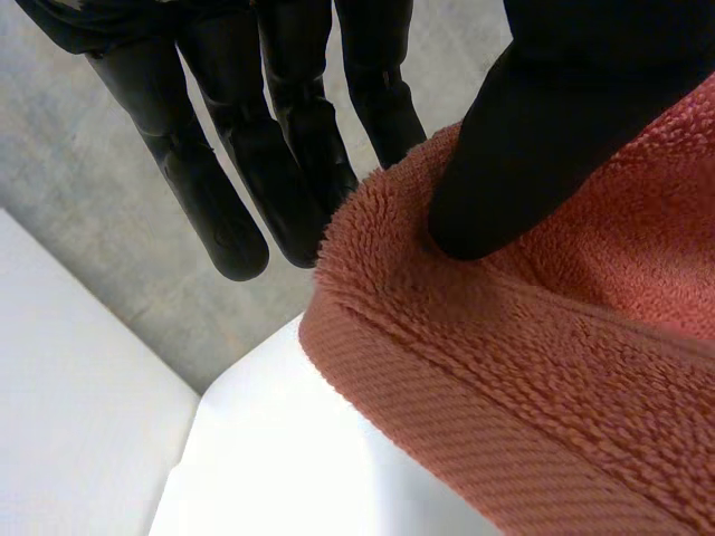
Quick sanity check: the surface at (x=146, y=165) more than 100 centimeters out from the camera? no
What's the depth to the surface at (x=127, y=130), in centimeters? around 52.5 centimeters
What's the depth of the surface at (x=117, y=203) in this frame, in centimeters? around 54.7 centimeters
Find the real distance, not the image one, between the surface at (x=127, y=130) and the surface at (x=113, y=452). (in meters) around 0.364 meters
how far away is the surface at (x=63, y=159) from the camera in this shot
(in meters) around 0.523 meters
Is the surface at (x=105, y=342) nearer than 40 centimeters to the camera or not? no
